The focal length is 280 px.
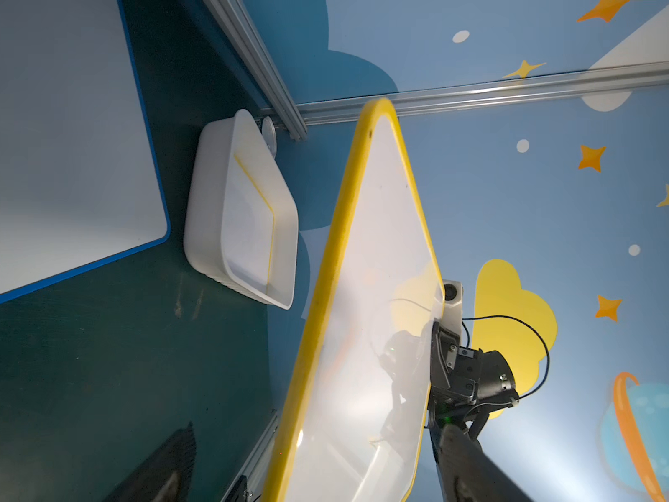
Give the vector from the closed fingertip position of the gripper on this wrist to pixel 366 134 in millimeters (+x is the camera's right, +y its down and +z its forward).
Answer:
(18, -97, 17)

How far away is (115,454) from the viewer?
0.258m

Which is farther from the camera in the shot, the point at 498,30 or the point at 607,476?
the point at 607,476

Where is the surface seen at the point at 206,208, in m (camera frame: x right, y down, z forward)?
(-0.161, -0.048, 0.346)

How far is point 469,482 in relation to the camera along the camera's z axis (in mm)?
73

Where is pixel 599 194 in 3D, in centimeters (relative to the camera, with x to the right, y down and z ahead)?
(55.0, -10.9, 63.0)

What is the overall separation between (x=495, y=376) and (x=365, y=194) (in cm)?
34.7

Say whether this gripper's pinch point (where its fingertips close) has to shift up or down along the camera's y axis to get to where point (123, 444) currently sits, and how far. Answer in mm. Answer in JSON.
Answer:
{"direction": "down", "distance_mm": 132}

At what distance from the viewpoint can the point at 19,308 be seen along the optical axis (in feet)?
0.615

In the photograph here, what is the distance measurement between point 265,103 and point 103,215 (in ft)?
1.522

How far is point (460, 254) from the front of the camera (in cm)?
66.1

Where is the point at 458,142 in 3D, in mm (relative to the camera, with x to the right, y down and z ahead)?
(274, -224, 663)

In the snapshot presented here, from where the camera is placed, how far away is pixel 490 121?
65.5 centimetres

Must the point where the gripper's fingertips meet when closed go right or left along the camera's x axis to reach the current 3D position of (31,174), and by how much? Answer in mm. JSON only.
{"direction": "left", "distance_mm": 219}

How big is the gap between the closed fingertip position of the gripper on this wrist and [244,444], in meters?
0.577

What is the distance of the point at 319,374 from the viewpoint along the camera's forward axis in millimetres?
91

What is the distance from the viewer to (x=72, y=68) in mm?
230

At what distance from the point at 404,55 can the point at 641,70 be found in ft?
1.481

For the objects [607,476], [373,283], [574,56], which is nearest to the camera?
[373,283]

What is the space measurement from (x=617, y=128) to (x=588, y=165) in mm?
83

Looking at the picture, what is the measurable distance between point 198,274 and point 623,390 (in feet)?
2.872

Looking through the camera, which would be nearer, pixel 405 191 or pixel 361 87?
pixel 405 191

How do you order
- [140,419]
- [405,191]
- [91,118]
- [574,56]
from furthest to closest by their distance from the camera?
[574,56] → [140,419] → [91,118] → [405,191]

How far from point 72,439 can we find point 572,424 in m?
0.878

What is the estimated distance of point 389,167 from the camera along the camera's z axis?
0.425 feet

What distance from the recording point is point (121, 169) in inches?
10.77

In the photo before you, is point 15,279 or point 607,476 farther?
point 607,476
